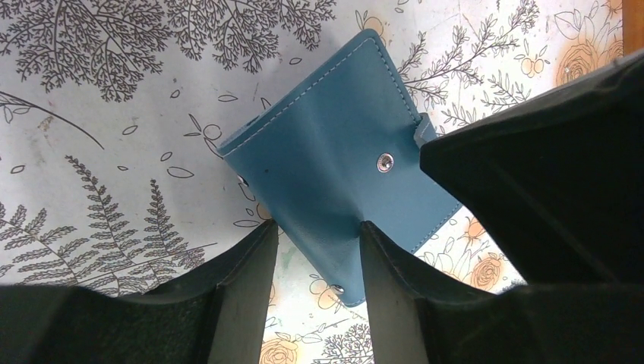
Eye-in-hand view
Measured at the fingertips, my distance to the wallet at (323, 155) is 3.5 centimetres.
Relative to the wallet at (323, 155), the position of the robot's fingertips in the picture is lower.
